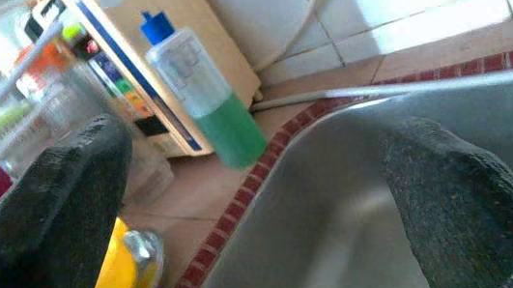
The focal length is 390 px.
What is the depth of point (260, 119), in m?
0.53
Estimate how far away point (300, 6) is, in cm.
49.3
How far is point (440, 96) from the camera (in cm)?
37.0
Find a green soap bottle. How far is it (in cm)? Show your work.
Location: (205, 104)
Edges: (146, 13), (255, 160)
Size in the image = sqrt((255 - 146)^2 + (160 - 13)^2) = 183 px
True size: about 20.3 cm
Depth = focal length * true size / size in the image = 390 * 20.3 / 183 = 43.3 cm
